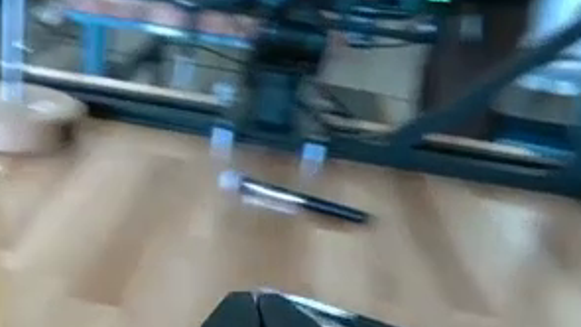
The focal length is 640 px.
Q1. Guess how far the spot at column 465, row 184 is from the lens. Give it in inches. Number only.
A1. 29.9

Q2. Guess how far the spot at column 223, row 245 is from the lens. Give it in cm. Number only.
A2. 50.6

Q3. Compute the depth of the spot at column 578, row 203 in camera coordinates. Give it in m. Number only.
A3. 0.770

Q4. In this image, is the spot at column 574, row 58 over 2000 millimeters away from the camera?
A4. No.

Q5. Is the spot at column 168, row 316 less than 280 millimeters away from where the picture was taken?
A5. No.

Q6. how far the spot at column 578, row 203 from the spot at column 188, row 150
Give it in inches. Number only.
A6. 17.6

